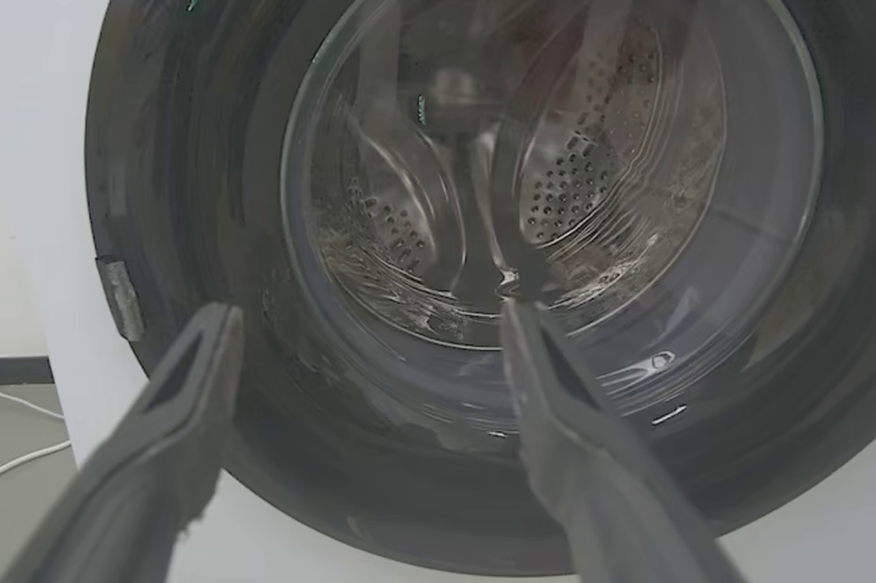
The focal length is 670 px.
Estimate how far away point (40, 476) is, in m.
0.888
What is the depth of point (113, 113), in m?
0.316
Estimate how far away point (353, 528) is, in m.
0.426
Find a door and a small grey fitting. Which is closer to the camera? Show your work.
Door: pixel (566, 149), depth ≈ 41.8 cm
Small grey fitting: pixel (117, 300), depth ≈ 35.0 cm
Comparison: 35.0 < 41.8
Answer: small grey fitting
